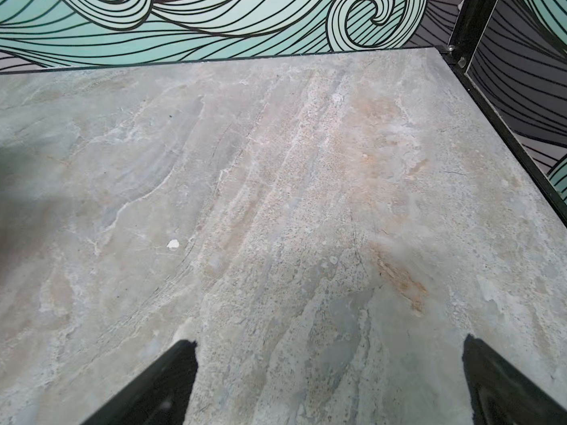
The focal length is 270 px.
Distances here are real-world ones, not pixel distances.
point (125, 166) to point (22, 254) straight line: 92mm.
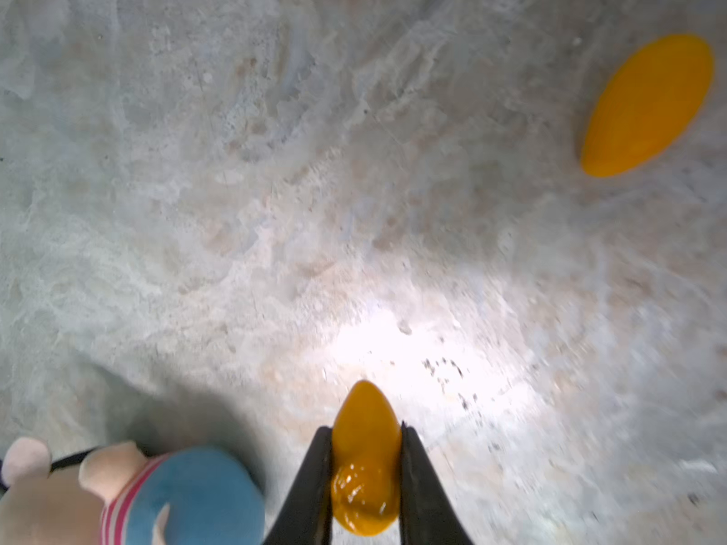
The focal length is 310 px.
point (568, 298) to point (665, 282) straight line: 32mm.
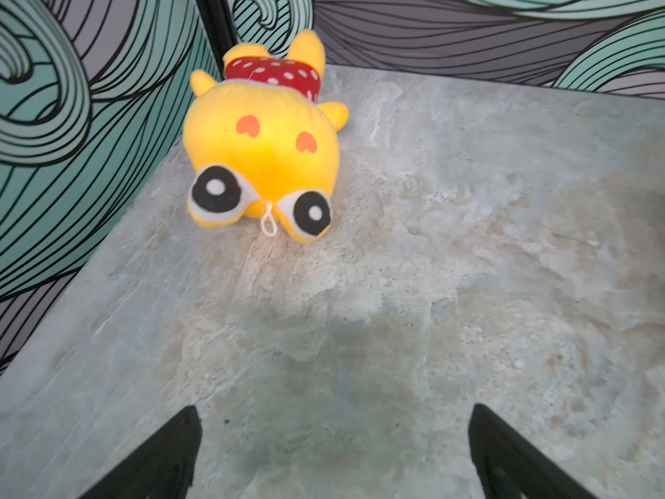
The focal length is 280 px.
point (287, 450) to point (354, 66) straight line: 435mm.
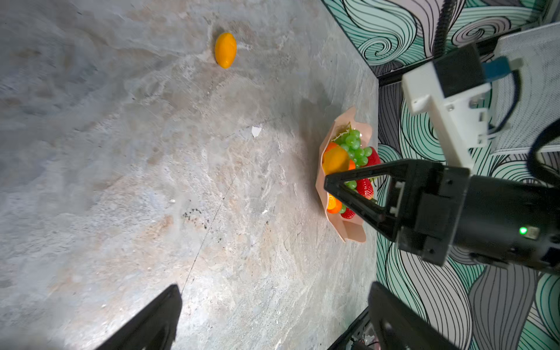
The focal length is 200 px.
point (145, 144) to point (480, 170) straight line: 809mm.
